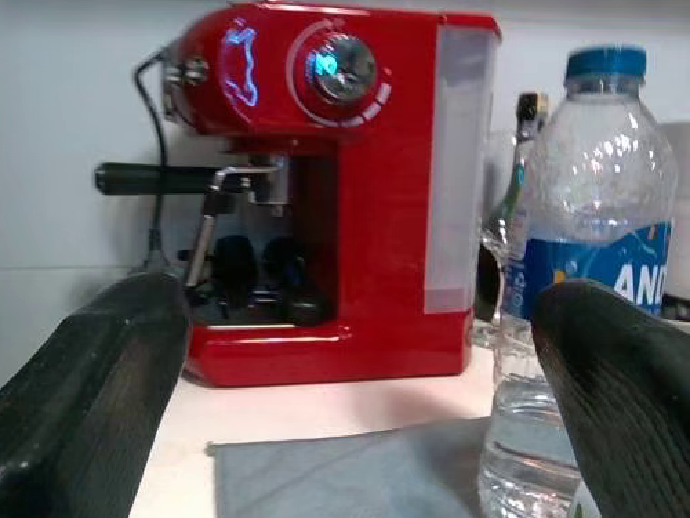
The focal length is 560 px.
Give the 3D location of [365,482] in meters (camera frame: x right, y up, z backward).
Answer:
(0.010, -0.113, -0.290)

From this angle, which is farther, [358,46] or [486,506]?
[358,46]

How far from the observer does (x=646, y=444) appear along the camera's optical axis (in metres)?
0.07

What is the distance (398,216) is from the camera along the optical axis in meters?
0.43

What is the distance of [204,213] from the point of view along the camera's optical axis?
0.42 meters

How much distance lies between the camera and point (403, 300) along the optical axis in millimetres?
444

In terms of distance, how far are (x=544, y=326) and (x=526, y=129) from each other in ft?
1.77

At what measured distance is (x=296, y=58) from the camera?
15.13 inches

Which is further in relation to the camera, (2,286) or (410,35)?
(2,286)

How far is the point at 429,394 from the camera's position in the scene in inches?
16.76

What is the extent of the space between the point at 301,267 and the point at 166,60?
21.0 cm

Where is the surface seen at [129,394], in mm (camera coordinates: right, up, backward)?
(-28, -17, -72)

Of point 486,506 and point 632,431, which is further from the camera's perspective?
point 486,506

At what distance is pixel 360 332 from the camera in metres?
0.44

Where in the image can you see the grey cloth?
[342,503]

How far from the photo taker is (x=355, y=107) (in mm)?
399

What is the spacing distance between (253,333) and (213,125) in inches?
6.15

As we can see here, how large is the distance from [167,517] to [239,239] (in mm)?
350
